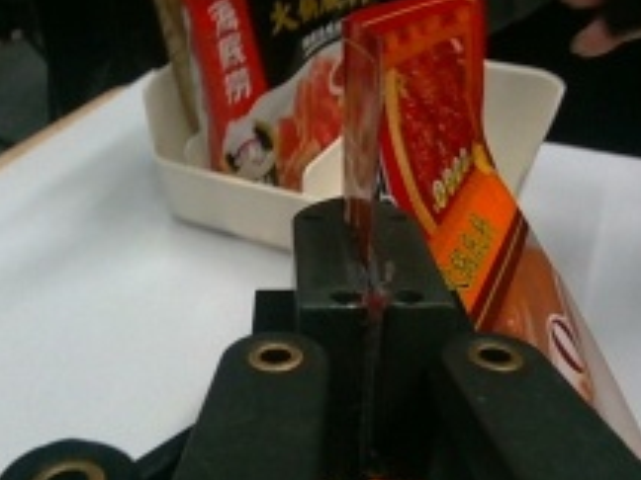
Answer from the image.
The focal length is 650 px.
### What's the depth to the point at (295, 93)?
Roughly 385mm.

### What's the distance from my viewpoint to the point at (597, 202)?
Roughly 458mm.

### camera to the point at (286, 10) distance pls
Roughly 362mm.

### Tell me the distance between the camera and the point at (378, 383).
Roughly 82mm.

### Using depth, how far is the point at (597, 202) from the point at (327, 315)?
Roughly 424mm.

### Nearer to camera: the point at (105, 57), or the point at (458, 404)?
The point at (458, 404).

